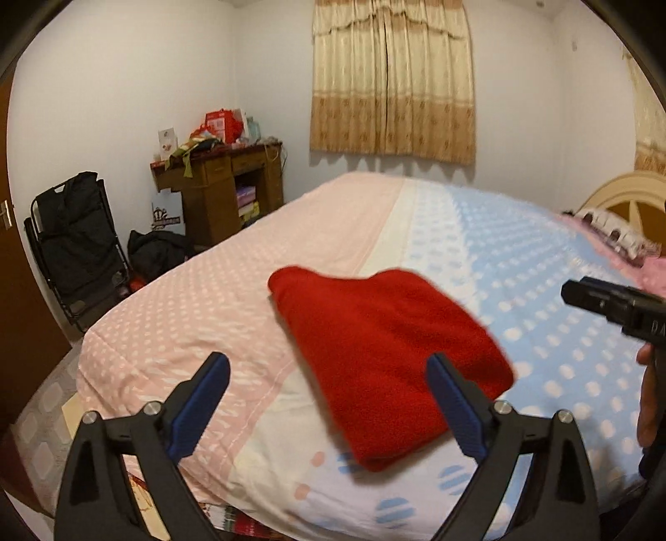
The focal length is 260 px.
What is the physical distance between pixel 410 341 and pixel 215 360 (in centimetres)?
16.8

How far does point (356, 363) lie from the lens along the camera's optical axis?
0.193 metres

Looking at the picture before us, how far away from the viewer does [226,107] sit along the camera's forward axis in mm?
1996

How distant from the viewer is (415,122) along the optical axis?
1.723 metres

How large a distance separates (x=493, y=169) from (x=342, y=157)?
139.3 cm

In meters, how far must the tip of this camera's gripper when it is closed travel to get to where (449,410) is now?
0.070

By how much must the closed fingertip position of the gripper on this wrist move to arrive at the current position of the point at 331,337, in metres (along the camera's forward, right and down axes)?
(0.092, 0.006, 0.012)

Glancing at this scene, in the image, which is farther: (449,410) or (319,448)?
(319,448)

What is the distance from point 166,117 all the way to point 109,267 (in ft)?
4.229

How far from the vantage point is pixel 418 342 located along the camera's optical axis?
21.2 cm

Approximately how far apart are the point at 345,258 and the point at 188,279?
11.31 inches

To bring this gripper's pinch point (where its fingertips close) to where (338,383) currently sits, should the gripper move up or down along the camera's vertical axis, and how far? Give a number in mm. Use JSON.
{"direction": "down", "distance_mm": 41}

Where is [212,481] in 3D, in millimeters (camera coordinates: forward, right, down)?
(141, -87, 153)

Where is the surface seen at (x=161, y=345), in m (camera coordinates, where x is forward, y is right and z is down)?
(0.263, -0.202, 0.074)

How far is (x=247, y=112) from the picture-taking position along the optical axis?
215.3cm

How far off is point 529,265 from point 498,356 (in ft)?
1.438

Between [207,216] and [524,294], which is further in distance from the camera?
[207,216]

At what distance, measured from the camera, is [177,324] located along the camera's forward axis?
0.980 feet

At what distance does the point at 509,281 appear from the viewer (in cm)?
39.7

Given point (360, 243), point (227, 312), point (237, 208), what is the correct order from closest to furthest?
point (227, 312) → point (360, 243) → point (237, 208)

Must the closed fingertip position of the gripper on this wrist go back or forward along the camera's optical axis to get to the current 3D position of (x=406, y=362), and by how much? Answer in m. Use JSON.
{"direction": "forward", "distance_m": 0.059}

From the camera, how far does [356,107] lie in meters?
1.799

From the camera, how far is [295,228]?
60.1 centimetres

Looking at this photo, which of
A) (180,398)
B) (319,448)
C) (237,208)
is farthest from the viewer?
(237,208)

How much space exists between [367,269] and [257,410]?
1.006 ft

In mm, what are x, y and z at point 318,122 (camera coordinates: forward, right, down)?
(1971, -58, -1473)

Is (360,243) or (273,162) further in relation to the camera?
(273,162)
